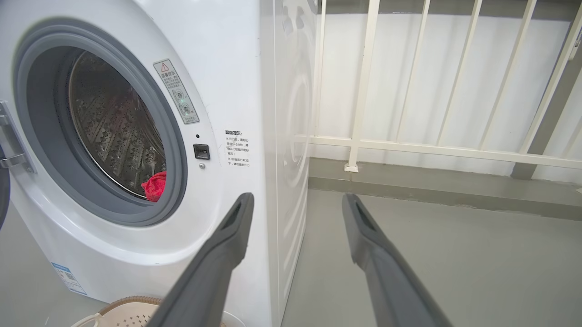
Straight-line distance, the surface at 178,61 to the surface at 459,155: 132.1 cm.
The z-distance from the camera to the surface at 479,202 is 105.0 cm.
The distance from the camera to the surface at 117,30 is 27.4 cm.
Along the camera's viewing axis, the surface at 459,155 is 112.0 cm out.
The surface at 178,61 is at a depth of 27.5 cm.
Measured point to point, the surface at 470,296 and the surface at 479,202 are 60.7 cm apart.
